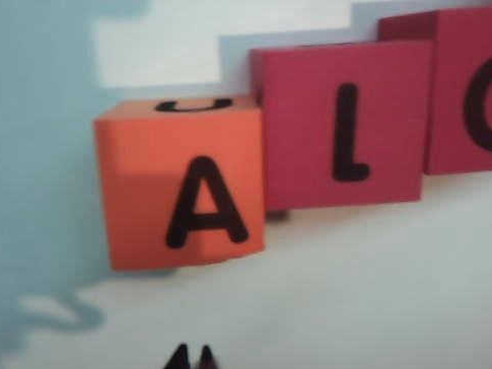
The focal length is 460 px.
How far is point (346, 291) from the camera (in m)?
0.214
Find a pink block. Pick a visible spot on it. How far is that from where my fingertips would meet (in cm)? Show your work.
Where the fingertips would meet: pixel (192, 364), depth ≈ 9.5 cm
Pink block: pixel (491, 113), depth ≈ 14.2 cm
Ahead = object depth - fingertip depth = 14.2 - 9.5 = 4.7 cm
Right of the fingertips ≈ 8.7 cm
Down from the fingertips ≈ -5.8 cm
Total distance = √(ahead² + right² + down²) = √(4.7² + 8.7² + (-5.8)²) = 11.5 cm
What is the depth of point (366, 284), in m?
0.214
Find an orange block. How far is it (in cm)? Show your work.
Position in the image: (181, 162)
Edge pixels: (101, 186), (262, 178)
Size in pixels = √((262 - 101)² + (186 - 178)²) = 161 px
Physical size ≈ 5.0 cm
Distance from the camera = focal length × physical size / size in pixels = 460 × 5.0 / 161 = 14.3 cm
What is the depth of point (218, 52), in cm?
18.2
